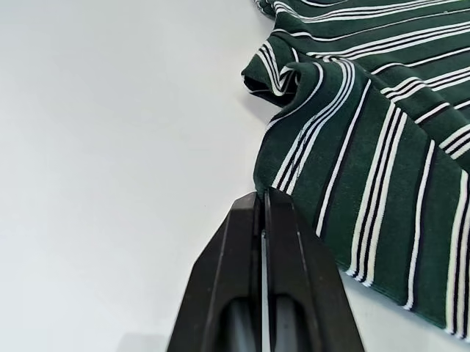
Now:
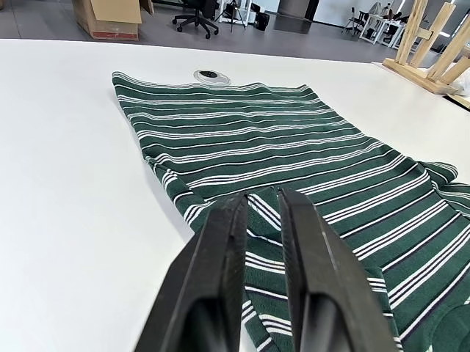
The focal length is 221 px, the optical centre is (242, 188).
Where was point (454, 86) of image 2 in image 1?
out of view
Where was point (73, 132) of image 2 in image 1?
out of view
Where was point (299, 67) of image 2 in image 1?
out of view
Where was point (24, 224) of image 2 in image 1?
[161, 56]
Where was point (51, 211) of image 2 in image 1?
[178, 45]
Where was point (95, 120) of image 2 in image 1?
out of view
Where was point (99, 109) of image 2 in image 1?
out of view
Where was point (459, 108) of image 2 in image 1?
out of view
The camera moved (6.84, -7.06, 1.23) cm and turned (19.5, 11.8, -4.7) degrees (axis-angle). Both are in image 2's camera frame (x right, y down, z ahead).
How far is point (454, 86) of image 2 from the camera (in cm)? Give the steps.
Same point in image 1: out of view, so can't triangulate
Estimated depth: about 71.4 cm
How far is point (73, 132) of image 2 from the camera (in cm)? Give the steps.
Same point in image 1: out of view, so can't triangulate
Estimated depth: about 24.2 cm
